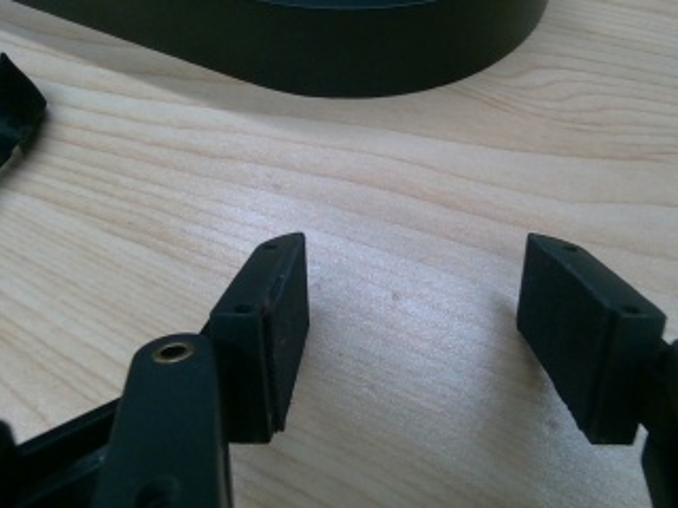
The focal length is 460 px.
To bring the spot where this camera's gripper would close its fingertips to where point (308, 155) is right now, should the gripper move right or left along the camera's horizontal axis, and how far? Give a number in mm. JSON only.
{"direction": "left", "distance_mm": 27}

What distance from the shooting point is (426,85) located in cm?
14.3

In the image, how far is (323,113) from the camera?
0.470ft

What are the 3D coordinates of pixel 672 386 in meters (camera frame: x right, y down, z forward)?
(0.044, 0.018, 0.057)

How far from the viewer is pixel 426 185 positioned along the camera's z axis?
0.13 metres

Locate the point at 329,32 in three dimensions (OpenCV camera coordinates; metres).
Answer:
(-0.002, -0.060, 0.125)

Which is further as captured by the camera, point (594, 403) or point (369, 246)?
point (369, 246)

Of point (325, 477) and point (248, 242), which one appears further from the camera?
point (248, 242)

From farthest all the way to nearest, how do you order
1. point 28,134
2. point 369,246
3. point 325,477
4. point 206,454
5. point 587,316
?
point 28,134, point 369,246, point 325,477, point 587,316, point 206,454

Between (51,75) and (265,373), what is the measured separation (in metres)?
0.15

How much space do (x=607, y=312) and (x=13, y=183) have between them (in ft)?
0.50

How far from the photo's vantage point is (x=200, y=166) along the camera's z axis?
136mm

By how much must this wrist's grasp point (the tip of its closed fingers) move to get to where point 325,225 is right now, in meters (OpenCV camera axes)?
(-0.021, -0.014, 0.012)

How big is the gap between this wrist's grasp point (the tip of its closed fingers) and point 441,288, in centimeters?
0.8

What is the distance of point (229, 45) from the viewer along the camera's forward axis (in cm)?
14.2

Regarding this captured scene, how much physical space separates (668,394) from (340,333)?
6.7 cm

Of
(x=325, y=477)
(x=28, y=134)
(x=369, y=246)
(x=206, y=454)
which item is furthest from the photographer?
(x=28, y=134)

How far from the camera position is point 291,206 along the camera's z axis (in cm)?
12.7

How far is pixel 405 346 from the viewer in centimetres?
10.6

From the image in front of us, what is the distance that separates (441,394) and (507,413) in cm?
1.5

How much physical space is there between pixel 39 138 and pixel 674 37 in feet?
0.70

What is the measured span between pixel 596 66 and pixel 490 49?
3.8cm

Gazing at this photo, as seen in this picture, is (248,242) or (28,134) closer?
(248,242)

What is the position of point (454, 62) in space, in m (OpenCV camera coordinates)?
(0.036, -0.059, 0.138)

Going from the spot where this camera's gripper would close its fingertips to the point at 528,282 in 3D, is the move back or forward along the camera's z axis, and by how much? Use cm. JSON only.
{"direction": "back", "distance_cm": 2.3}

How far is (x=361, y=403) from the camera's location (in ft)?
0.33

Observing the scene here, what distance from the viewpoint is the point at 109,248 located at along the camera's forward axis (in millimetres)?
125
